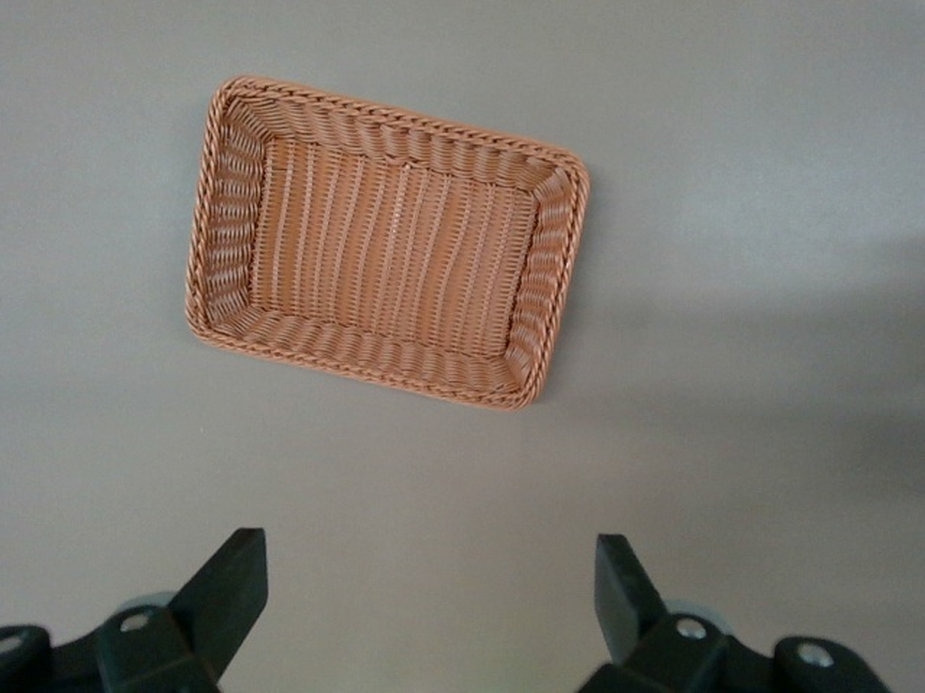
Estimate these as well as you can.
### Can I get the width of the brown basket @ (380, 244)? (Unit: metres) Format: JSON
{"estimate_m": 0.243}

